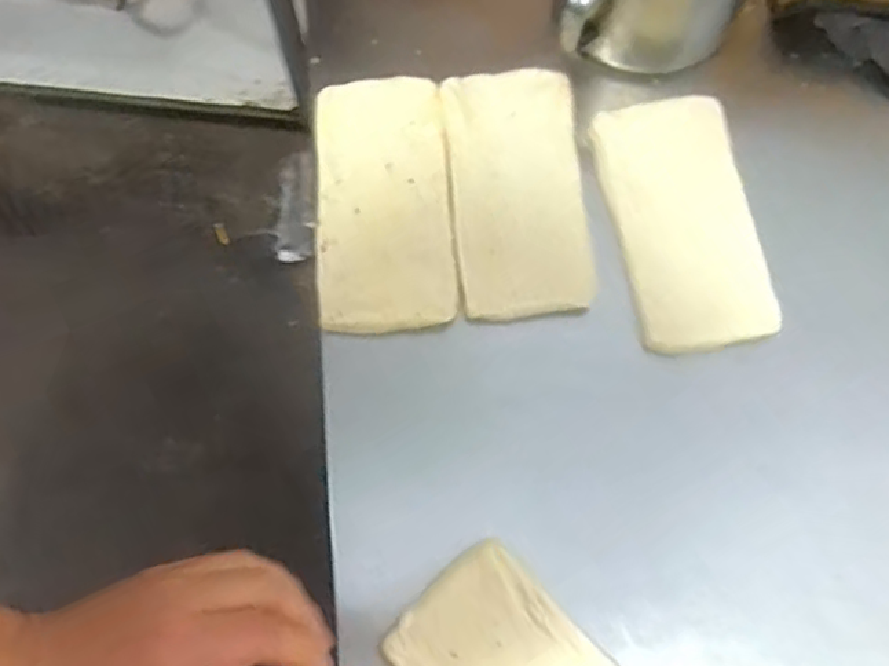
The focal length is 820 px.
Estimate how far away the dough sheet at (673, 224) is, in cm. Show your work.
Endpoints: (650, 102), (717, 348)
True size ≈ 17.0 cm
Size in the image = √((717 - 650)² + (348 - 102)²) = 255 px
Distance = focal length · true size / size in the image = 820 · 17.0 / 255 = 54.7 cm
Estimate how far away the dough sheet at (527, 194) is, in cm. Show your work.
Endpoints: (501, 73), (532, 316)
True size ≈ 16.4 cm
Size in the image = √((532 - 501)² + (316 - 73)²) = 245 px
Distance = focal length · true size / size in the image = 820 · 16.4 / 245 = 54.9 cm
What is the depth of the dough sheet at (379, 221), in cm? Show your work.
Endpoints: (368, 81), (392, 332)
True size ≈ 16.9 cm
Size in the image = √((392 - 368)² + (332 - 81)²) = 252 px
Distance = focal length · true size / size in the image = 820 · 16.9 / 252 = 55.0 cm
